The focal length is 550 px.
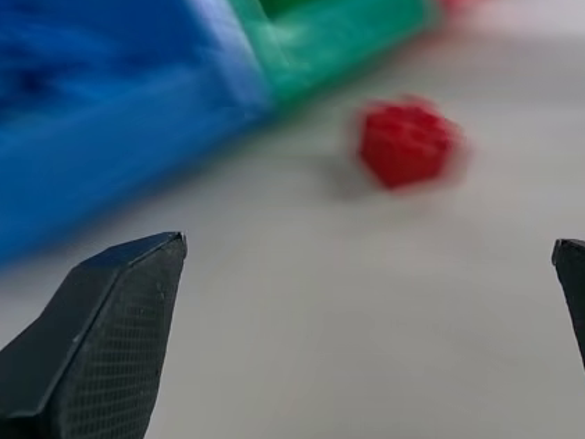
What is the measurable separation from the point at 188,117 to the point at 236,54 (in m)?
0.029

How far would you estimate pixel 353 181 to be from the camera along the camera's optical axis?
0.210 m

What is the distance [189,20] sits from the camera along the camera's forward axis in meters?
0.178

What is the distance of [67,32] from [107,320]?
0.603ft

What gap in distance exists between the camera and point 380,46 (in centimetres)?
23.6

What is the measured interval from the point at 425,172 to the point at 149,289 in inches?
5.80

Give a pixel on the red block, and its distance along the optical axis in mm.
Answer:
(406,142), 200 mm

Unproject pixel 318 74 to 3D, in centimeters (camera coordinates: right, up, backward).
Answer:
(1.0, 5.6, -21.2)

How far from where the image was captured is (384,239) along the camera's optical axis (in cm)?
18.8

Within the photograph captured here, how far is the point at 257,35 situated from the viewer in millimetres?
191

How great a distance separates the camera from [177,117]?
16.9 centimetres

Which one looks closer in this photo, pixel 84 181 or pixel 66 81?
pixel 84 181

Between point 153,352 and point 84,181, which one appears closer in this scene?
point 153,352

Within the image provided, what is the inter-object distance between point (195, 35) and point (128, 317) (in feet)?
0.418

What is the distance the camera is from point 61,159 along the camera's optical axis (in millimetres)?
147

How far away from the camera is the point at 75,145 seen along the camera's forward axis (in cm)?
15.0

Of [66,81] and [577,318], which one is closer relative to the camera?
[577,318]

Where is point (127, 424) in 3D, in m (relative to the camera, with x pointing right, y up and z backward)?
(-0.022, -0.027, -0.075)
